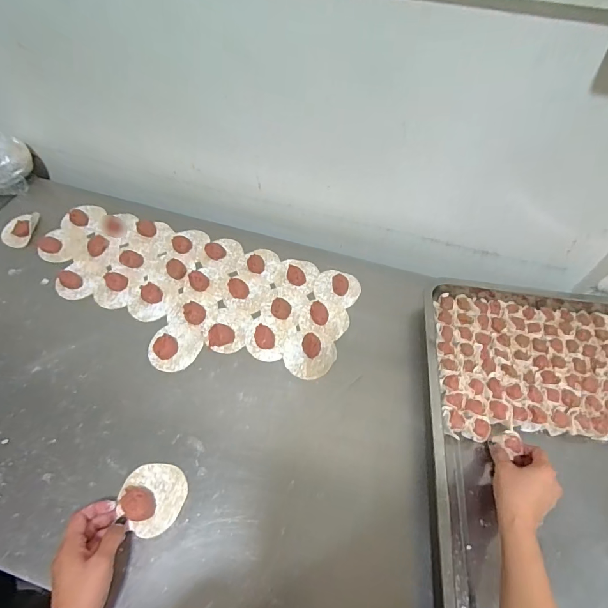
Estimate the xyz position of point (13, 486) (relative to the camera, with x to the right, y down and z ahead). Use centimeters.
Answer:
(-37.8, 23.8, 50.3)

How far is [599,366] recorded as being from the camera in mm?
588

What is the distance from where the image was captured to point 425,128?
2.011ft

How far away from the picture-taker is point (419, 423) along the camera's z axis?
1.896 feet

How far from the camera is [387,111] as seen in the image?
0.623 metres

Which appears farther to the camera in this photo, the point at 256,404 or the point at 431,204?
the point at 431,204

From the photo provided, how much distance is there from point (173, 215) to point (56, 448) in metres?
0.458

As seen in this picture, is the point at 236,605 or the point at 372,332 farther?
the point at 372,332

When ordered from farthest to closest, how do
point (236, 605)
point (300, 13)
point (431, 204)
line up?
1. point (431, 204)
2. point (300, 13)
3. point (236, 605)

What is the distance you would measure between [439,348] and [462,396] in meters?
0.080

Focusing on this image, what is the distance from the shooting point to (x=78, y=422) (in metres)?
0.547

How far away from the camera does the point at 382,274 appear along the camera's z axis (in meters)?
0.721

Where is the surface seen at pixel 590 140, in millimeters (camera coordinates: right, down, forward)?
(377, -215, 505)

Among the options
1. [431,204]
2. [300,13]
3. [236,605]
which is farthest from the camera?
[431,204]

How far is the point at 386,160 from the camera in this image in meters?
0.660

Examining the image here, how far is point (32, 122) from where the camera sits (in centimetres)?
78.0

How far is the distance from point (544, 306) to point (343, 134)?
44.9cm

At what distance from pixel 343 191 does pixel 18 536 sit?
687mm

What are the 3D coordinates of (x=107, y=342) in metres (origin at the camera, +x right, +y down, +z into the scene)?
(-0.316, 0.061, 0.621)

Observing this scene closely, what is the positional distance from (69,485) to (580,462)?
689 millimetres

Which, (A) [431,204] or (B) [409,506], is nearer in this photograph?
(B) [409,506]

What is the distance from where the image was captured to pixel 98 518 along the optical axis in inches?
18.34

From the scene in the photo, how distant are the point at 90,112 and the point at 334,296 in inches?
24.14
